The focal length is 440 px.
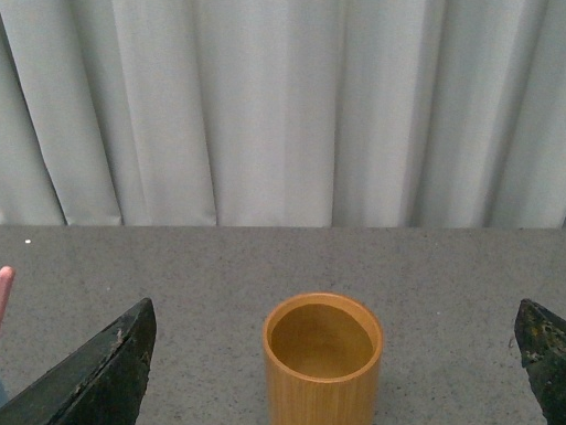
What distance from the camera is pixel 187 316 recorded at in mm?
492

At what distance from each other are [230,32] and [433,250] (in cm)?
38.2

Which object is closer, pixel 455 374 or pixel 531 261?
pixel 455 374

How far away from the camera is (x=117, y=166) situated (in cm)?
62.2

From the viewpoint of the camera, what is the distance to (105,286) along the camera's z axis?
53.8 cm

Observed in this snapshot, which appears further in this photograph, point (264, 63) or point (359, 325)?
point (264, 63)

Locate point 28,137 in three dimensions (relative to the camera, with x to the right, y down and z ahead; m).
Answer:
(-0.336, -0.099, 0.580)

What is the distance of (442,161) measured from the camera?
64.2 centimetres

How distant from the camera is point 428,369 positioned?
423mm

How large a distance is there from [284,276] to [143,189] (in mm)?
235

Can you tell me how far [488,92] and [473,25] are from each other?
0.278ft

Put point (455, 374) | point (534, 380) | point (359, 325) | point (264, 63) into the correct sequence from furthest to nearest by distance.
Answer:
point (264, 63)
point (455, 374)
point (359, 325)
point (534, 380)

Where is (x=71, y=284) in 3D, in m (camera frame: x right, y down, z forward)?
(-0.260, 0.088, 0.541)

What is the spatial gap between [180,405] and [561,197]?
0.57m

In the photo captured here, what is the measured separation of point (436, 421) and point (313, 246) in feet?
0.90

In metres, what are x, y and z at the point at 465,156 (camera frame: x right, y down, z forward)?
(0.259, -0.080, 0.618)

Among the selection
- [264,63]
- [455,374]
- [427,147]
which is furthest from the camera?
[427,147]

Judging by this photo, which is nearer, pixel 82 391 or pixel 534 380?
pixel 82 391

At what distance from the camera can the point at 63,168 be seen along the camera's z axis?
0.59 metres

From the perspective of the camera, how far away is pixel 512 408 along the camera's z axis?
384 millimetres

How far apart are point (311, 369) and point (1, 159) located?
51.1 centimetres

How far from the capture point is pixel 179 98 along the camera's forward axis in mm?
543

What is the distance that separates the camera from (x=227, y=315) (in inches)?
19.38
